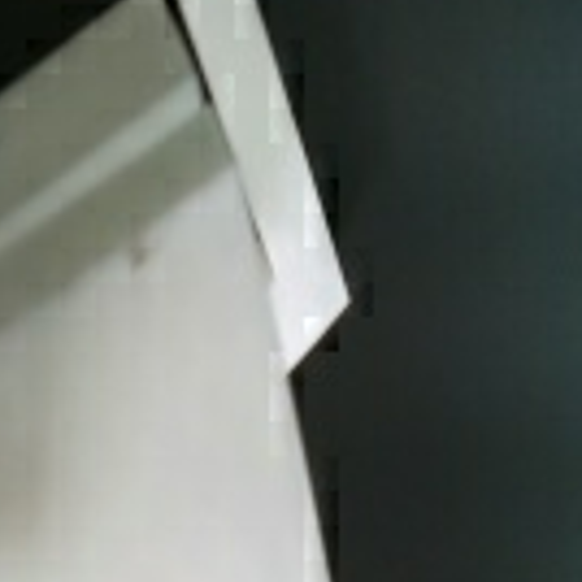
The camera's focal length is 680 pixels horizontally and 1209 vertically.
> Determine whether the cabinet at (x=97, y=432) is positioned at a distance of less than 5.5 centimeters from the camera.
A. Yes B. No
B. No
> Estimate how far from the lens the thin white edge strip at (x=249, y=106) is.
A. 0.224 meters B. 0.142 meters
A. 0.224 meters
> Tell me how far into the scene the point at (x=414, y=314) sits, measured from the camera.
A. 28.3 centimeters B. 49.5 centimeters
A. 28.3 centimeters
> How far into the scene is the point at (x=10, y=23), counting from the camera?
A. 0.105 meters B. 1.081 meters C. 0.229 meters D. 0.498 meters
C. 0.229 meters
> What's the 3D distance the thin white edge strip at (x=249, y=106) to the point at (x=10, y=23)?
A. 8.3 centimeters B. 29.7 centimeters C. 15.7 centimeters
A. 8.3 centimeters
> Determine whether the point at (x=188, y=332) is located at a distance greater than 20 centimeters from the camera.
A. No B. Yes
A. No
